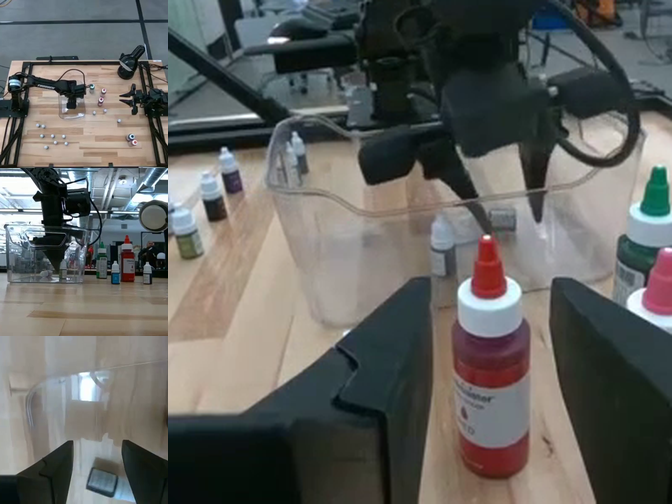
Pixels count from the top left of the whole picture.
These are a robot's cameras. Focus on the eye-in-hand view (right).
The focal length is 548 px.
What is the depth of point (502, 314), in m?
0.221
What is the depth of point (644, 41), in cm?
312.5
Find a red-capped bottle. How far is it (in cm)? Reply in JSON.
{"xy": [489, 353], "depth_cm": 22.5}
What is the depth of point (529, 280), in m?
0.379
